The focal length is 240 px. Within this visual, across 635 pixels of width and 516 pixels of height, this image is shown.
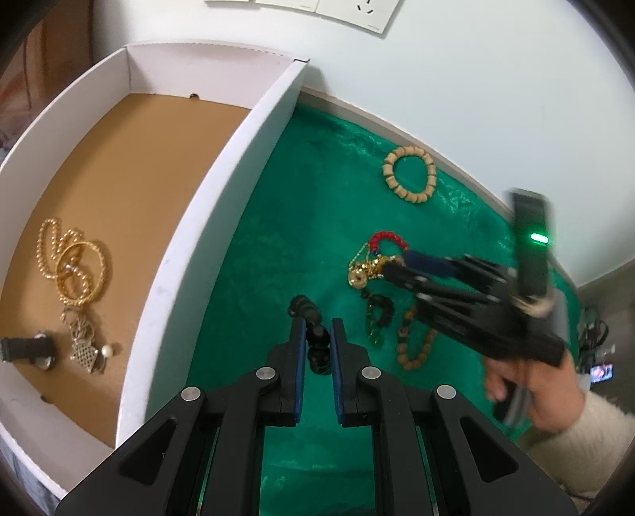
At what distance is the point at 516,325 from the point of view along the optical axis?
0.113 m

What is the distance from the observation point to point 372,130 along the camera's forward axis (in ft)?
1.040

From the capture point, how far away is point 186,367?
0.545 feet

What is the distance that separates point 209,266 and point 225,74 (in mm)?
277

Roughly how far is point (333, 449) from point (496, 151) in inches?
17.91

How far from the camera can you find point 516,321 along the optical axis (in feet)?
0.379

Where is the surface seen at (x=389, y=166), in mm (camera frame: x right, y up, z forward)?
(103, 134, 314)

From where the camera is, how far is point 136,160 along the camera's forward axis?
22.2 cm

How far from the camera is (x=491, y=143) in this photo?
273 millimetres

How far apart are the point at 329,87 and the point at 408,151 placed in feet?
0.482

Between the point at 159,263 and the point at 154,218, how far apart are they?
5.0 cm

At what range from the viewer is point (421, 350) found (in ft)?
0.808

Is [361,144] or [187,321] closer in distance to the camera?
[187,321]

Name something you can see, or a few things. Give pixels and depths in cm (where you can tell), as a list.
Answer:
- white box (222,206)
- wall (436,59)
- green cloth (277,198): 26.2 cm
- black bead bracelet (315,337)

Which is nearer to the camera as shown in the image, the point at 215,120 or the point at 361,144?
the point at 215,120

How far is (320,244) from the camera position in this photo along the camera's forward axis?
25.8 cm

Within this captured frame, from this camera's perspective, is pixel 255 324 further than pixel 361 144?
No

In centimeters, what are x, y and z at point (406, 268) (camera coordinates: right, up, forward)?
(8.1, -0.5, 20.8)
